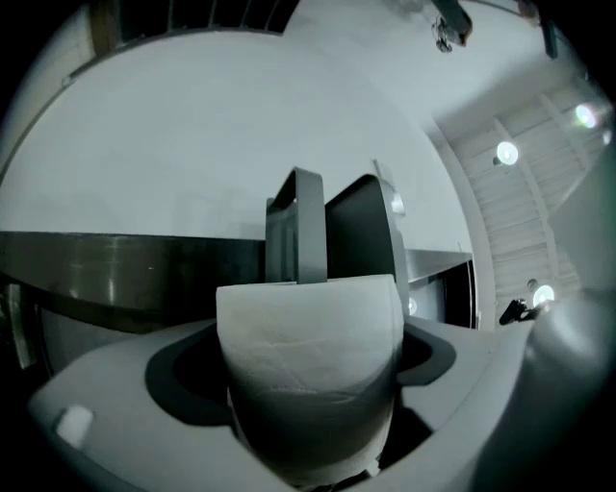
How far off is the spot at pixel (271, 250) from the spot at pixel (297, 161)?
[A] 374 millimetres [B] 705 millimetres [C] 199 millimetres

[C]

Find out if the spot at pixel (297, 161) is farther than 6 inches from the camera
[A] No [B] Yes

[B]

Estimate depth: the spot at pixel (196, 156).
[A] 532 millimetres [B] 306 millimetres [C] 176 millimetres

[C]

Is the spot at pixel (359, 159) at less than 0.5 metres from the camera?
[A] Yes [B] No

[A]

